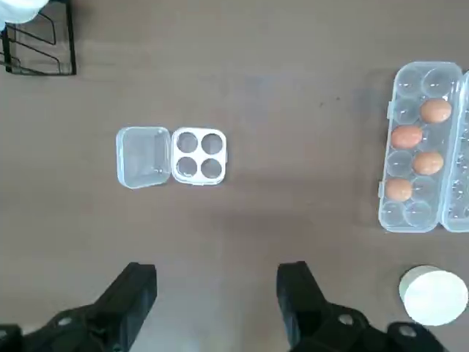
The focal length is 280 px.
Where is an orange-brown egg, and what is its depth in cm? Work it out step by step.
Position in the image: (427, 163)
Opposite edges: (428, 152), (428, 174)
Size in the image = 174 - 152 = 22 px
Physical size ≈ 4.1 cm
Distance from the camera = focal length × physical size / size in the image = 280 × 4.1 / 22 = 52.2 cm
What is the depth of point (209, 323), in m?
0.631
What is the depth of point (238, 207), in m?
0.576
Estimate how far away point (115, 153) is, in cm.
56.8
